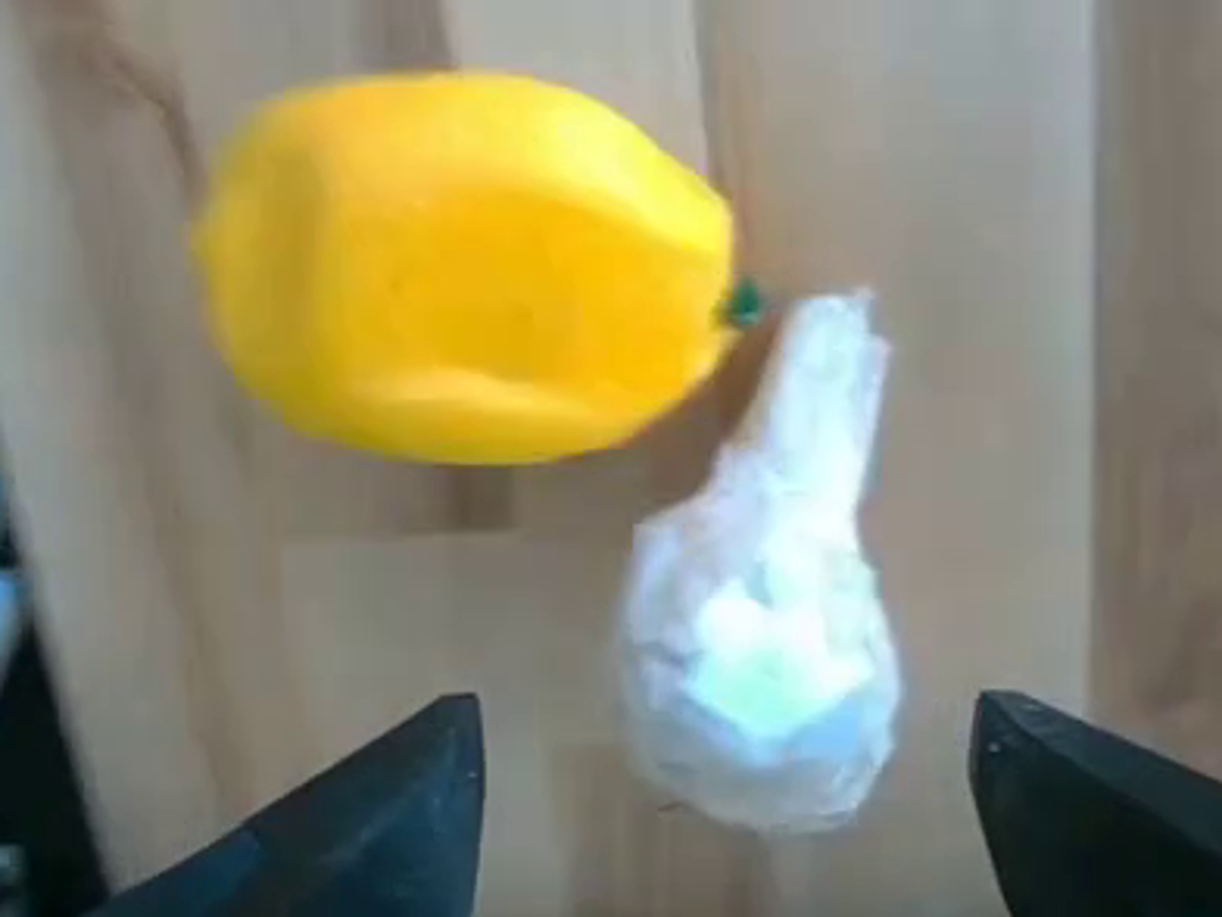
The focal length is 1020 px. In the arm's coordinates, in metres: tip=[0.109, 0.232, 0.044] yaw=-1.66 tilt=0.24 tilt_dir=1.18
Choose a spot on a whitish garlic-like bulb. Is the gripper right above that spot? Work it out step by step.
Whitish garlic-like bulb: pixel (765, 594)
Spot straight below the gripper: (763, 697)
Offset right in the picture ≈ -0.001 m
Offset up in the picture ≈ 0.011 m
Picture right, in the arm's axes = (cos(yaw), sin(yaw)) = (cos(-1.66), sin(-1.66)) = (-0.089, -0.996)
Picture up, in the arm's axes = (-sin(yaw), cos(yaw)) = (0.996, -0.089)
Move = offset right × picture right + offset up × picture up = -0.001 × (-0.089, -0.996) + 0.011 × (0.996, -0.089) = (0.011, 0.000) m
Target = tip + move = (0.109, 0.232) + (0.011, 0.000) = (0.120, 0.232) m
Distance to move = √(0.011² + 0.000²) = 0.011 m
Lined up (within 0.02 m)? 0.011 < 0.02, so yes
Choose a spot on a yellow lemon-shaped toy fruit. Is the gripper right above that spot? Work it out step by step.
Yellow lemon-shaped toy fruit: pixel (466, 266)
Spot straight below the gripper: (763, 697)
Offset right in the picture ≈ -0.032 m
Offset up in the picture ≈ 0.048 m
Picture right, in the arm's axes = (cos(yaw), sin(yaw)) = (cos(-1.66), sin(-1.66)) = (-0.089, -0.996)
Picture up, in the arm's axes = (-sin(yaw), cos(yaw)) = (0.996, -0.089)
Move = offset right × picture right + offset up × picture up = -0.032 × (-0.089, -0.996) + 0.048 × (0.996, -0.089) = (0.051, 0.028) m
Target = tip + move = (0.109, 0.232) + (0.051, 0.028) = (0.160, 0.260) m
Distance to move = √(0.051² + 0.028²) = 0.058 m
Lined up (within 0.02 m)? 0.058 ≥ 0.02, so no
